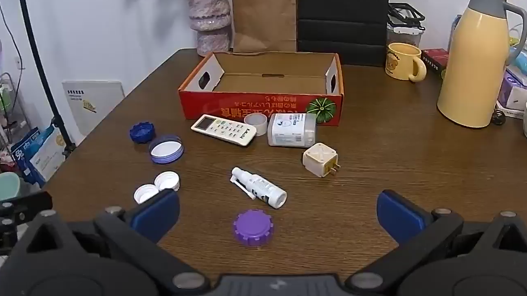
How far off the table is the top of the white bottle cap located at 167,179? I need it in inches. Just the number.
0.7
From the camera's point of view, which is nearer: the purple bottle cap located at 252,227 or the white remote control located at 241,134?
purple bottle cap
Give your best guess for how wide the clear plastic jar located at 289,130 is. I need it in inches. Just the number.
3.3
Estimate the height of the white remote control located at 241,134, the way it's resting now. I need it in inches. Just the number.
1.0
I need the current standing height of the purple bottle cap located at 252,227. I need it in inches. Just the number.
0.8
